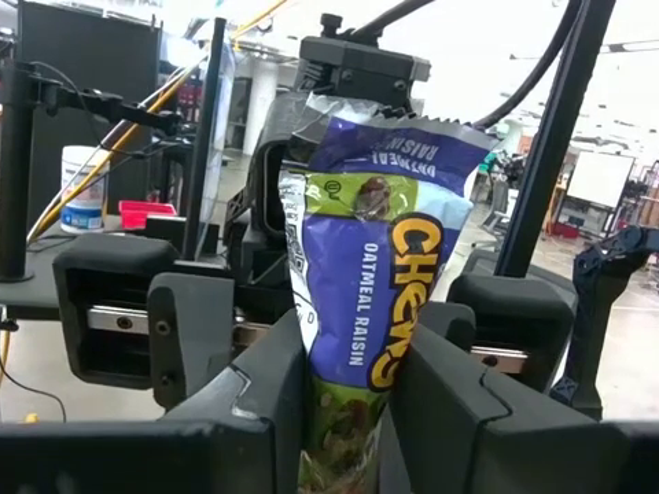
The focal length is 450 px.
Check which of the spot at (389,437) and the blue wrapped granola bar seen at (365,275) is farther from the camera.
the spot at (389,437)
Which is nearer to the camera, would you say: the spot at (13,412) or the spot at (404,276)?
the spot at (404,276)
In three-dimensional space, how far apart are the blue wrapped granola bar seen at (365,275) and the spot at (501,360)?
about 0.117 m
